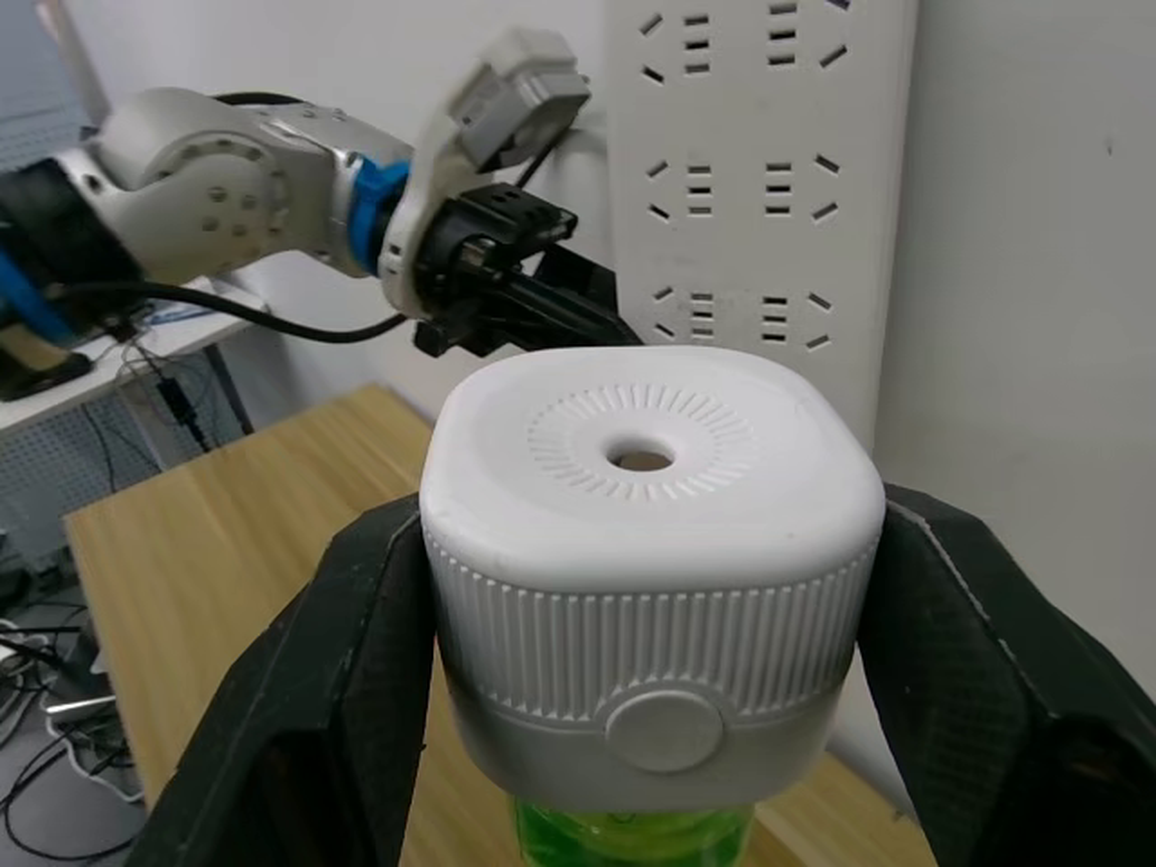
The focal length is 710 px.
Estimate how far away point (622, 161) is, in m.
0.242
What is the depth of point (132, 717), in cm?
42.3
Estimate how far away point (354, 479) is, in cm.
60.8
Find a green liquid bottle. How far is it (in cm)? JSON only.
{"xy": [624, 840], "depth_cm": 9.1}
